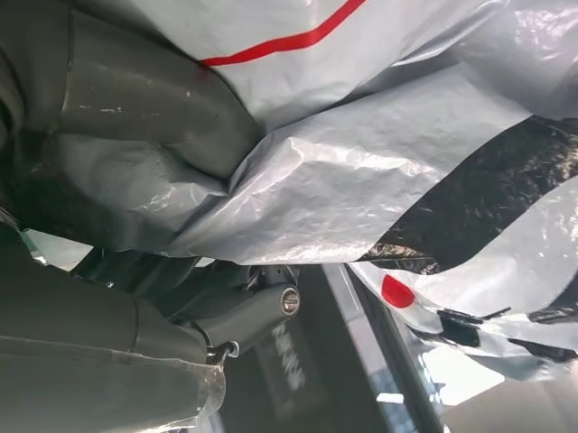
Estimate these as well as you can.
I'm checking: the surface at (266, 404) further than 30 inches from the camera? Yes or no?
No

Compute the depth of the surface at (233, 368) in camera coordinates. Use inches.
12.4 inches

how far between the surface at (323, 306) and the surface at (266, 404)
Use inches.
3.8 inches

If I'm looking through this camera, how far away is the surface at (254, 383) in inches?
12.3 inches

